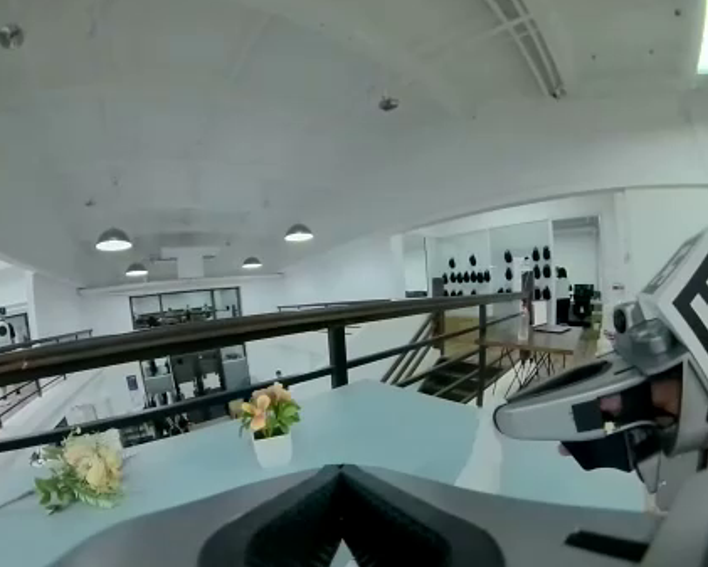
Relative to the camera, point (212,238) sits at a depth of 5.7m.
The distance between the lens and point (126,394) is 4.4m.
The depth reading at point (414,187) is 3.9m.
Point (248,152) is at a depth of 3.5m.
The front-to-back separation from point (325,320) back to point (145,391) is 3.9m.
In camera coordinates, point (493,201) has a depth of 3.0m.
